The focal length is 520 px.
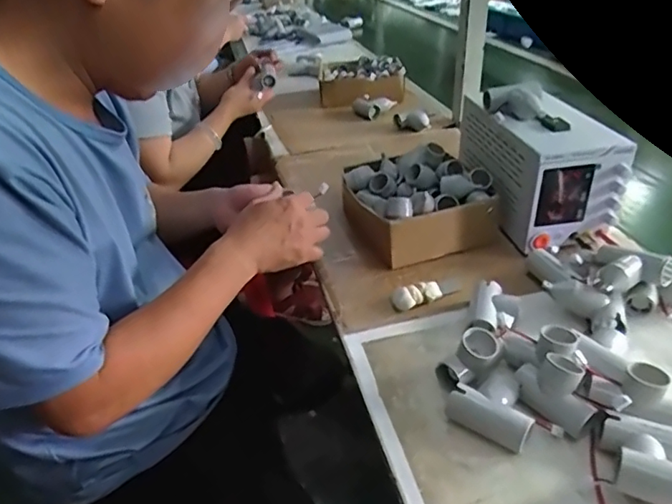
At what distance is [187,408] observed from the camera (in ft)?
2.253

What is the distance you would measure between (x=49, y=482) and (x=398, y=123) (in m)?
0.912

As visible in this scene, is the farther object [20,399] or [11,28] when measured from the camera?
[11,28]

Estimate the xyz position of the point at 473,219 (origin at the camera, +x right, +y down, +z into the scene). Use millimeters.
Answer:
(190, -45, 720)

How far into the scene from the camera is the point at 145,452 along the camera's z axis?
64.6cm

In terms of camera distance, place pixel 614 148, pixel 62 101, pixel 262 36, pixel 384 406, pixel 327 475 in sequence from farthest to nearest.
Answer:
pixel 262 36 > pixel 327 475 > pixel 614 148 > pixel 62 101 > pixel 384 406

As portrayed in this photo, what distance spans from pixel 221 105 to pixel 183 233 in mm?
439

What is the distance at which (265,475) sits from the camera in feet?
2.021

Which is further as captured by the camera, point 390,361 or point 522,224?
point 522,224

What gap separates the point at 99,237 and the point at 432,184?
442 millimetres

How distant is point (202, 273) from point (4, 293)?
0.201m

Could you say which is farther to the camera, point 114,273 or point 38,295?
point 114,273

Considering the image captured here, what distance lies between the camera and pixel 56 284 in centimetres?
47.4

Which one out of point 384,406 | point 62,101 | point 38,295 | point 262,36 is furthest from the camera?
point 262,36

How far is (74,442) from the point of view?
612mm

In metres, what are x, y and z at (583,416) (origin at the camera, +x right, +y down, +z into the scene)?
(0.221, 0.147, 0.466)

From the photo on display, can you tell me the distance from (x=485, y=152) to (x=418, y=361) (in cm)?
38.0

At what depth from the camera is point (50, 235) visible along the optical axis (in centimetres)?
46.7

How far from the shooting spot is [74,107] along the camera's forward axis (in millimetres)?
585

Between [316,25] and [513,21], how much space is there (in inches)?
32.57

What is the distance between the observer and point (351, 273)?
727mm

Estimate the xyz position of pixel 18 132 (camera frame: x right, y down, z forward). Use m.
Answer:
(-0.260, -0.098, 0.429)

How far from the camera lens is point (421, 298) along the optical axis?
645 millimetres
